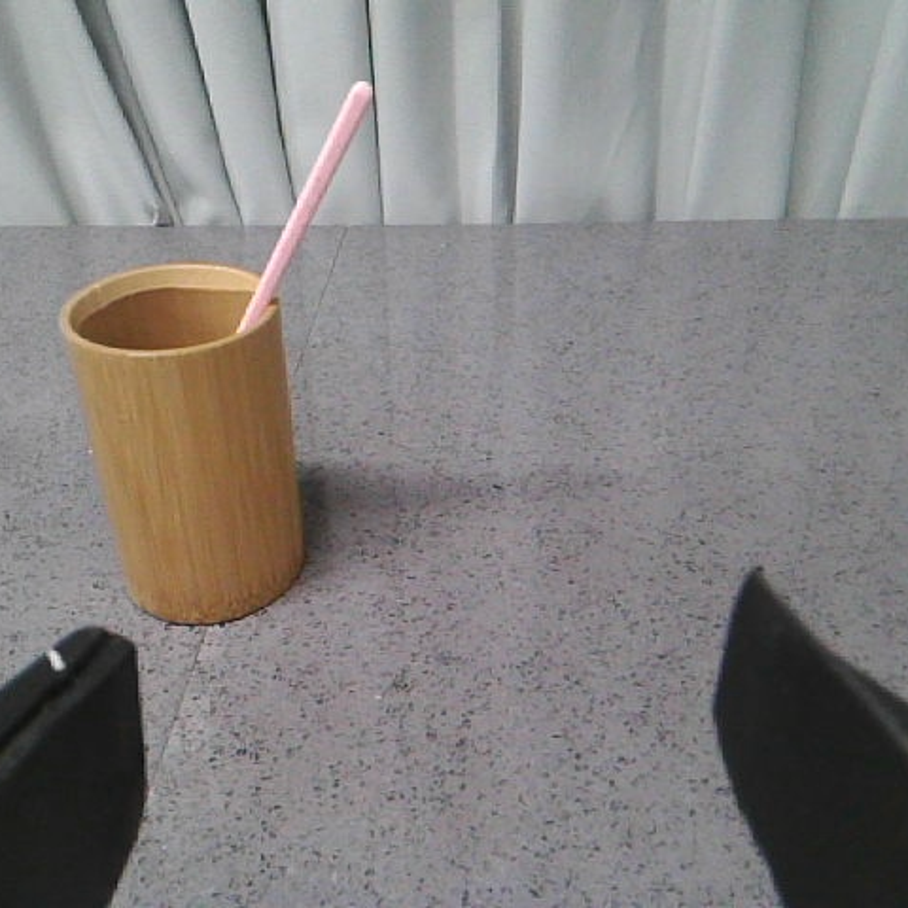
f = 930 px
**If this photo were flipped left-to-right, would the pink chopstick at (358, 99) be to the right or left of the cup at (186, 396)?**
Left.

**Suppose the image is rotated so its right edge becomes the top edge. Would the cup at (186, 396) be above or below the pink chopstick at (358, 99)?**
Below.

